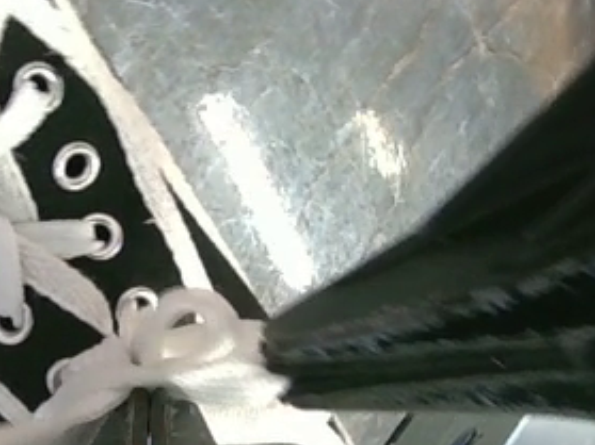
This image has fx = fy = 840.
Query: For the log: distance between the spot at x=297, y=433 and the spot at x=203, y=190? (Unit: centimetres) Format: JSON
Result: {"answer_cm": 9.2}
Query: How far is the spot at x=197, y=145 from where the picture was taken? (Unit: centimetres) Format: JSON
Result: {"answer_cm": 23.9}
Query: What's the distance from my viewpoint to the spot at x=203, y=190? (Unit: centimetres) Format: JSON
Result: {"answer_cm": 24.6}
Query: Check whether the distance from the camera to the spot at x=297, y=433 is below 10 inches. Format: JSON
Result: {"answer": true}
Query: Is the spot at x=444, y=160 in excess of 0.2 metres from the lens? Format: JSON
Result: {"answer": true}
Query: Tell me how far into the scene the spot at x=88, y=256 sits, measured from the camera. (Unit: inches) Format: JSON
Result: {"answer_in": 5.8}
